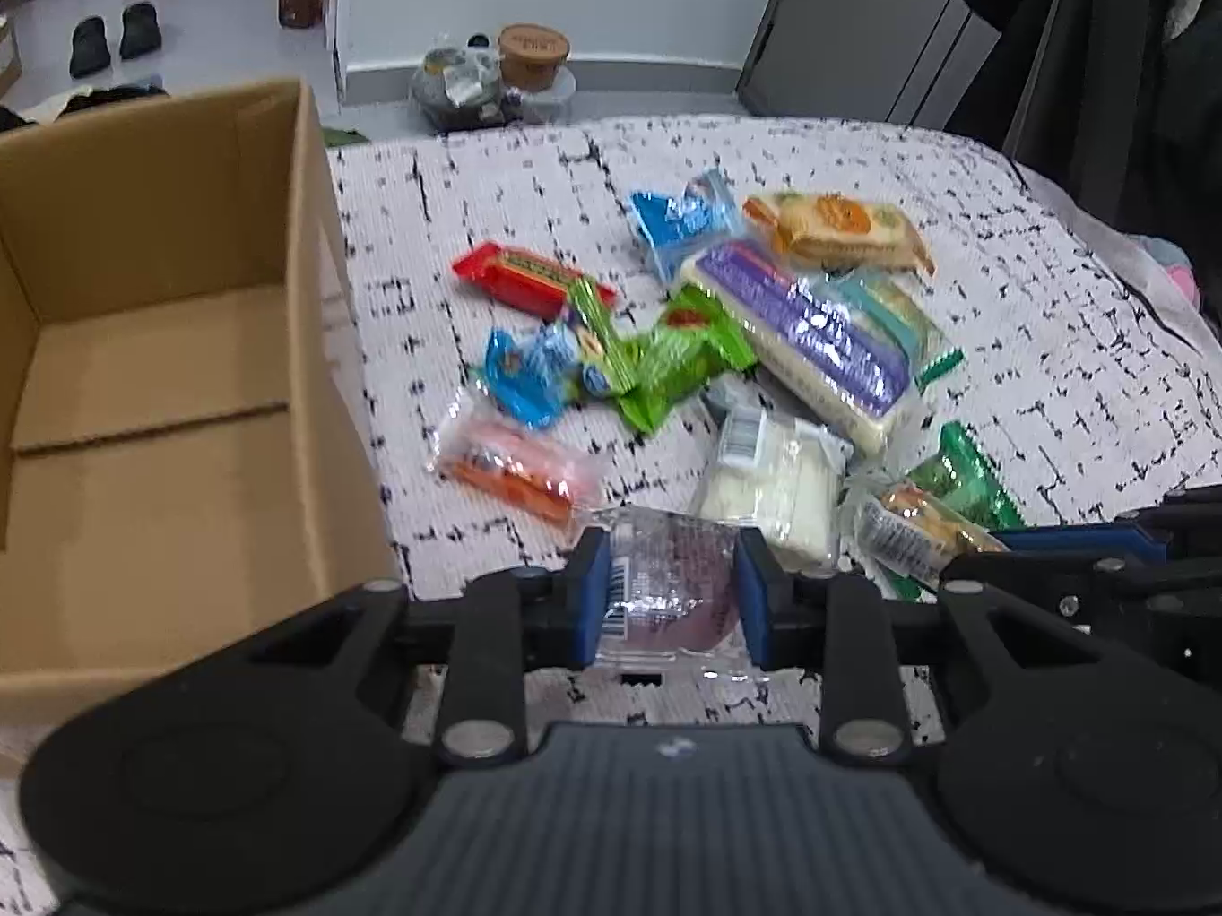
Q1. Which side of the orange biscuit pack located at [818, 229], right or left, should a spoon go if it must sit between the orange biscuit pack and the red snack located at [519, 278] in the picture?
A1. Left

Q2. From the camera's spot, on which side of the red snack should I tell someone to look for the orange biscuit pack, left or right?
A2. Right

